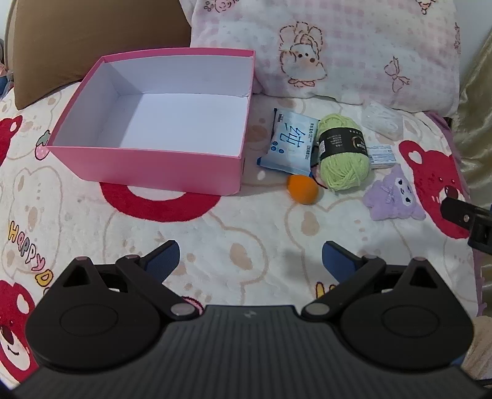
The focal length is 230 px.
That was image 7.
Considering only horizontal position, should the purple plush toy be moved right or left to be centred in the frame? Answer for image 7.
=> Left
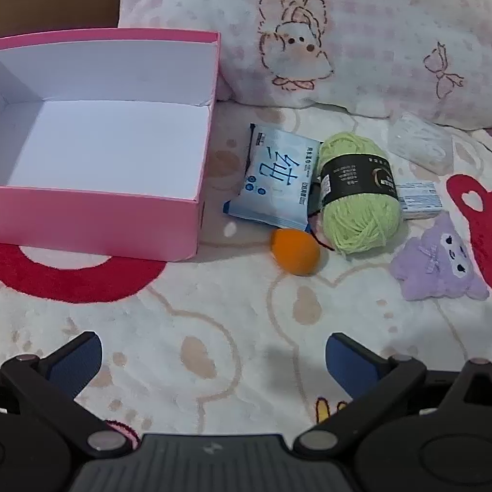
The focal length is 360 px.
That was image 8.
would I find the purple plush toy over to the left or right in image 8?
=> Right
